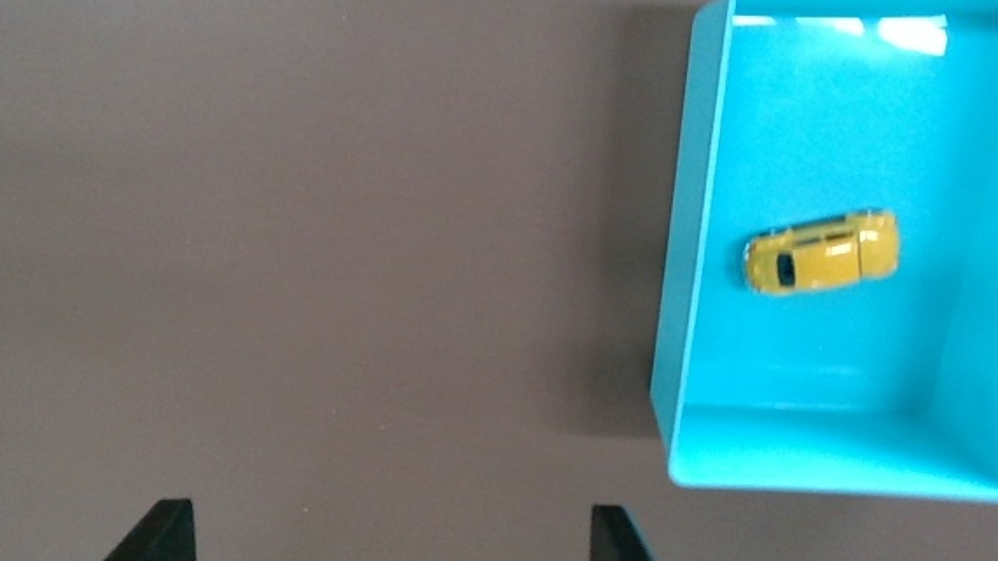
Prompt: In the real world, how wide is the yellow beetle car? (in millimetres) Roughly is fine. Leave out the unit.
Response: 47

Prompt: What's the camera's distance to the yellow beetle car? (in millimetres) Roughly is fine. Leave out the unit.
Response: 464

